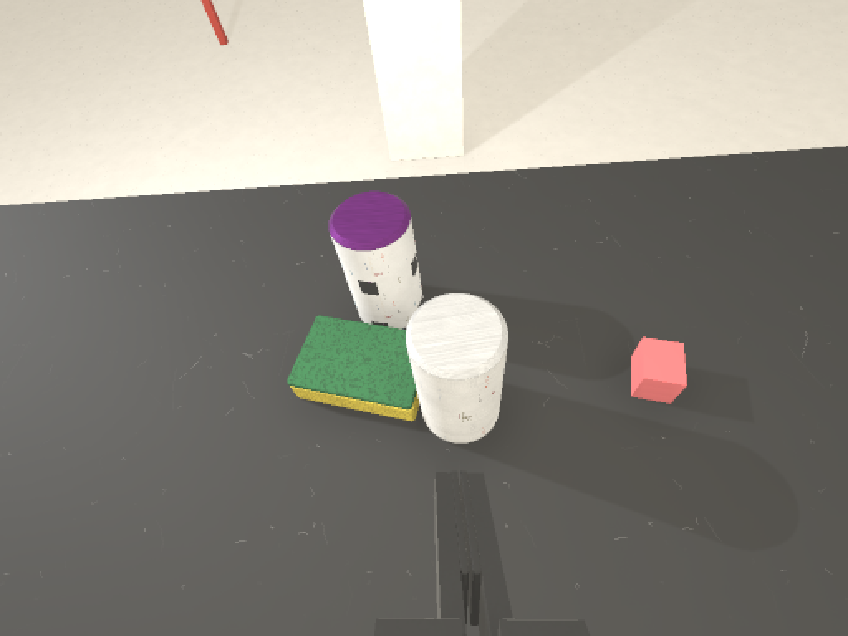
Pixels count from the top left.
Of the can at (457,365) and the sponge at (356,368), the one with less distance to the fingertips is the can.
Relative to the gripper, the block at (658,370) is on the right.
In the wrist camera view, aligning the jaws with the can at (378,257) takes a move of 45 mm left and 29 mm up.
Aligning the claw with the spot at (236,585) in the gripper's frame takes 145 mm left and 194 mm down.
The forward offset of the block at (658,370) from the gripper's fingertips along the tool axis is 221 mm.
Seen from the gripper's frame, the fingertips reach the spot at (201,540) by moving 180 mm left, 178 mm down and 174 mm forward.
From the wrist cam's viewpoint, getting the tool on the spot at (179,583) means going down.
